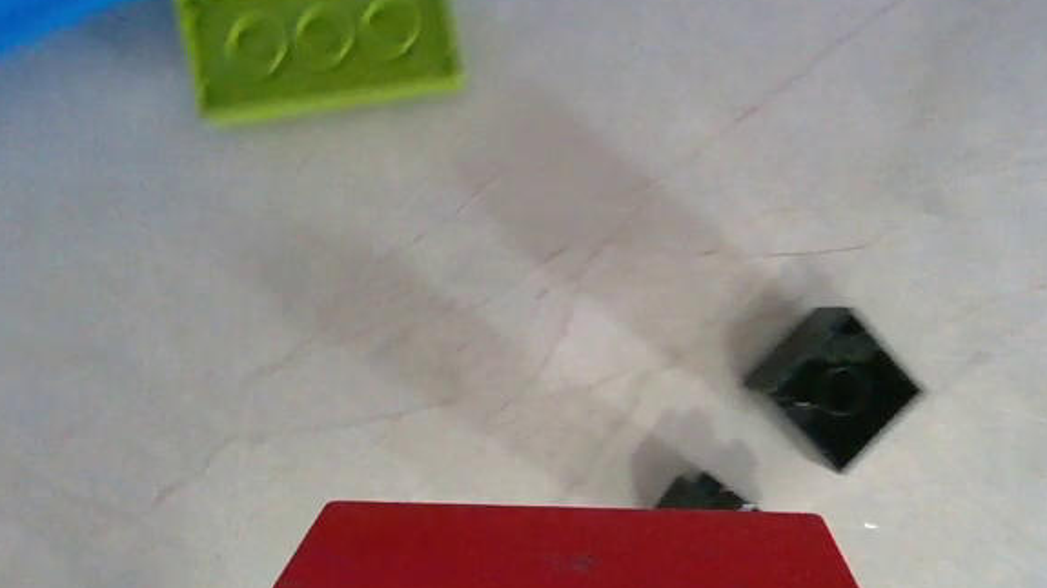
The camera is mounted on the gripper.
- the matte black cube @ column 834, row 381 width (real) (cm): 3.5
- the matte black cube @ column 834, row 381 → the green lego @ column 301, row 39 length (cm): 15.7
